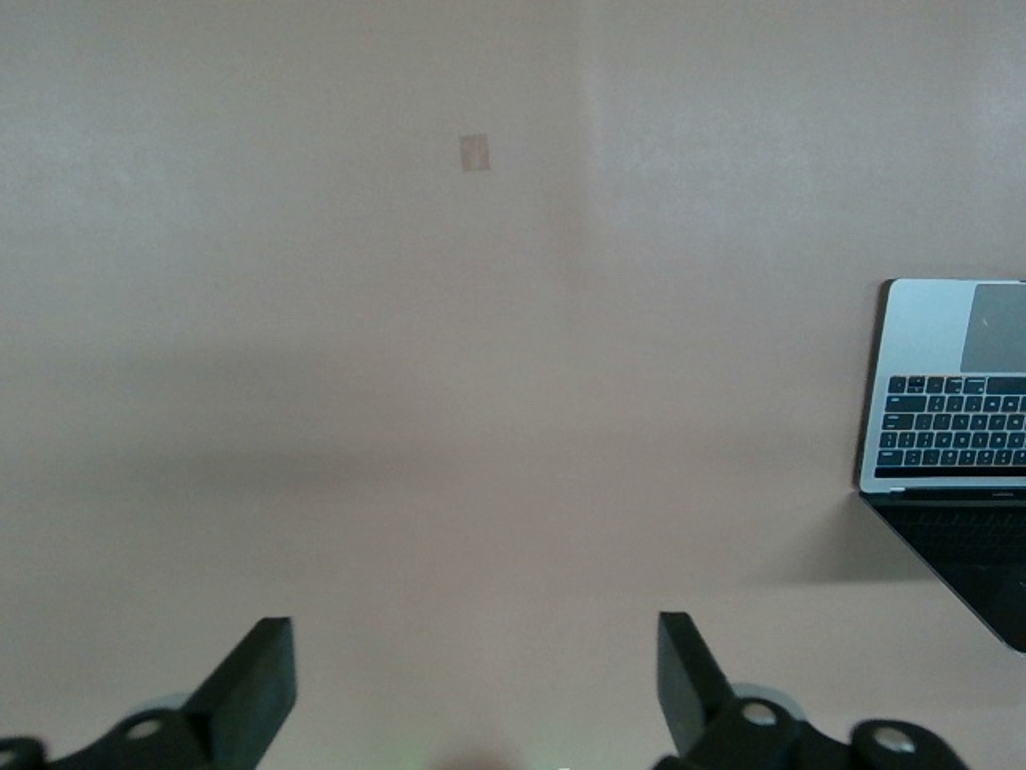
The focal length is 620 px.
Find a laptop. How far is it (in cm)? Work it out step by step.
Position in the image: (941, 456)
Opposite edges: (941, 279), (941, 578)
Apparent size = 578 - 279 = 299 px
Actual size ≈ 26.7 cm
Distance = focal length * actual size / apparent size = 620 * 26.7 / 299 = 55.4 cm
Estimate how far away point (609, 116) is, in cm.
52.5
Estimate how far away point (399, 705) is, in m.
0.65
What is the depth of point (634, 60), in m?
0.52
